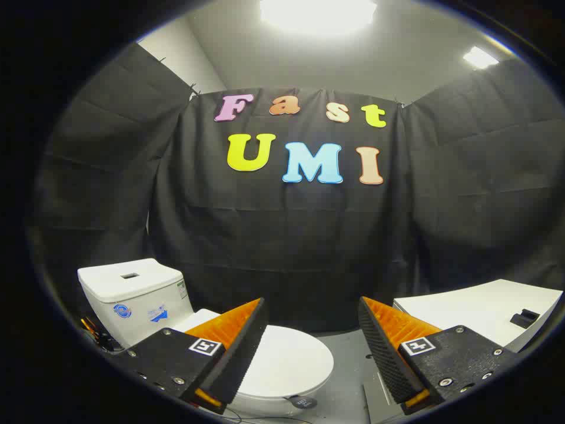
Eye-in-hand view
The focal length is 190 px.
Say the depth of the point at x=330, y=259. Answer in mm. around 1069 millimeters
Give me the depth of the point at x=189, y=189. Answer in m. around 1.132 meters
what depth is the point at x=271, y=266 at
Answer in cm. around 108.0 centimeters
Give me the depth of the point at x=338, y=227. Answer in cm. around 108.2 centimeters
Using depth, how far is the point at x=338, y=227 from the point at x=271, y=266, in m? around 0.468 meters
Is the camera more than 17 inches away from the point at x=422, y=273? yes
